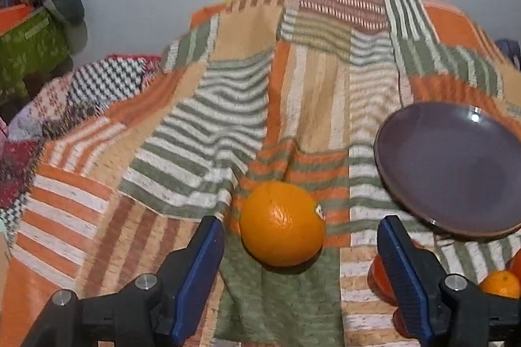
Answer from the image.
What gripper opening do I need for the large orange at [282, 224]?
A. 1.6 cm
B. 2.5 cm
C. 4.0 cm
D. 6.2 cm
D
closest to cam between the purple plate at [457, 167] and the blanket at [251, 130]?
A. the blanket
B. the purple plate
B
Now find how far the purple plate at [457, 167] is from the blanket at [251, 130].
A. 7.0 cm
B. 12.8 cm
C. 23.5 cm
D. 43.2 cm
C
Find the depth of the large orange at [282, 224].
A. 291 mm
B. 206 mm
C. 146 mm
B
